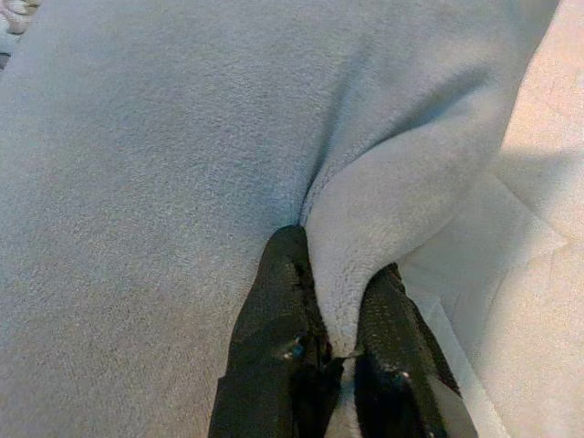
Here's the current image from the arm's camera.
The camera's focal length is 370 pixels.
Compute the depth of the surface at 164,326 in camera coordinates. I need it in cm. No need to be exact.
Somewhere near 9 centimeters.

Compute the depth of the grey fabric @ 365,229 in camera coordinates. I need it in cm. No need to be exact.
Somewhere near 7 centimeters.

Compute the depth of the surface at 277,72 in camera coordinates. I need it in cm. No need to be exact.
Somewhere near 10 centimeters.

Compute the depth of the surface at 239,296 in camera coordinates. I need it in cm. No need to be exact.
Somewhere near 9 centimeters.

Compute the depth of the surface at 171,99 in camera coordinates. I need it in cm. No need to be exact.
Somewhere near 10 centimeters.

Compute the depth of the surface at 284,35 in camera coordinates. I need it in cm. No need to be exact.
Somewhere near 10 centimeters.

